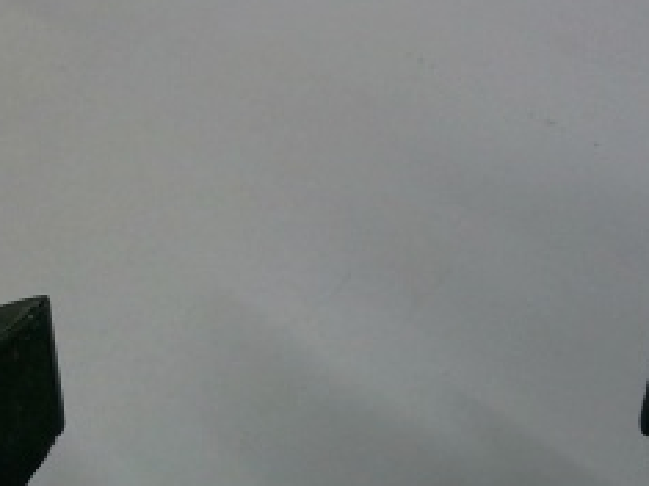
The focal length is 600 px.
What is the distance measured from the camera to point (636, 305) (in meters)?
0.147

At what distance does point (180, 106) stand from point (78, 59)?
0.165 ft

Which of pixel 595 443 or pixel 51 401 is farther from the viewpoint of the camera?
pixel 595 443

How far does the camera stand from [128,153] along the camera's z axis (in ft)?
0.612

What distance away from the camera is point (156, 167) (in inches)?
7.19

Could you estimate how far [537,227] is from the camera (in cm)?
16.2

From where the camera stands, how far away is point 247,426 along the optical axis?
13.3cm

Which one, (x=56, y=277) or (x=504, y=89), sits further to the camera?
(x=504, y=89)

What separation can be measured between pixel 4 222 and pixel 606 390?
6.55 inches

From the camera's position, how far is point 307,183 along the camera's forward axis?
6.91 inches

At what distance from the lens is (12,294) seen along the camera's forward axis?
0.157 metres

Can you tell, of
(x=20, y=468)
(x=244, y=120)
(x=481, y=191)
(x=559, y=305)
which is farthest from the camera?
(x=244, y=120)

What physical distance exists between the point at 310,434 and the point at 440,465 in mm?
28

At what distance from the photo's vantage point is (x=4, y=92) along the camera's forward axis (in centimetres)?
20.8

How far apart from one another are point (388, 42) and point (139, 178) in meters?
0.097

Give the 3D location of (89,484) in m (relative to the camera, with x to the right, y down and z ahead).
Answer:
(-0.051, 0.053, 0.126)

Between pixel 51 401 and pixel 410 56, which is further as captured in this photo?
pixel 410 56

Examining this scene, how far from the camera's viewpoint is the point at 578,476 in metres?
0.124

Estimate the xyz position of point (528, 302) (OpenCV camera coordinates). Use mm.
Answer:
(50, 15, 149)

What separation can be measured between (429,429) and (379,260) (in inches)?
1.81

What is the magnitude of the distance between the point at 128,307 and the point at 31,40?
0.133 meters

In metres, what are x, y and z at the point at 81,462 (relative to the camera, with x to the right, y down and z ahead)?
(-0.055, 0.049, 0.130)

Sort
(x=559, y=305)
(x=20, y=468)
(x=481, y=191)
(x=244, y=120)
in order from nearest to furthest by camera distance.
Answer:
1. (x=20, y=468)
2. (x=559, y=305)
3. (x=481, y=191)
4. (x=244, y=120)
